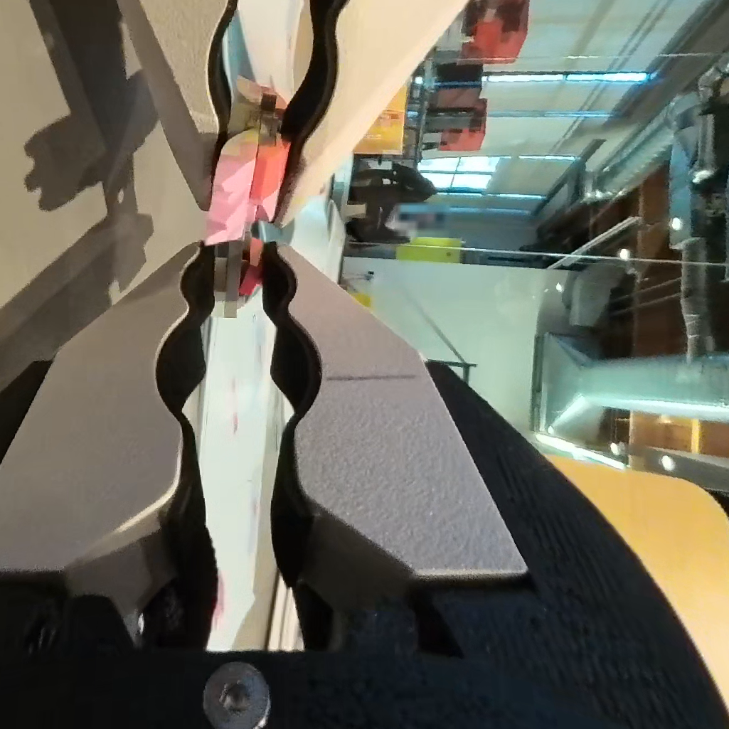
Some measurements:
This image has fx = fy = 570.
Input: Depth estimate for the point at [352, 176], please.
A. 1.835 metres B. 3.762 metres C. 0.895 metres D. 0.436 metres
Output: B
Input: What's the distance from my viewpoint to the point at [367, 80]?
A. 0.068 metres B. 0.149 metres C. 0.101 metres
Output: C
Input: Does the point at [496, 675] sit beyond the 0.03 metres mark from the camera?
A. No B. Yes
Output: B
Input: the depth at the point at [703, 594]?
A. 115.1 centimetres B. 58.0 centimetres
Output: B
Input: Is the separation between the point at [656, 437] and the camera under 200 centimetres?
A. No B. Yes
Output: A
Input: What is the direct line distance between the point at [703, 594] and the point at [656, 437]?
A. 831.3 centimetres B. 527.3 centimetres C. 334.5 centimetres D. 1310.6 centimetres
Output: B
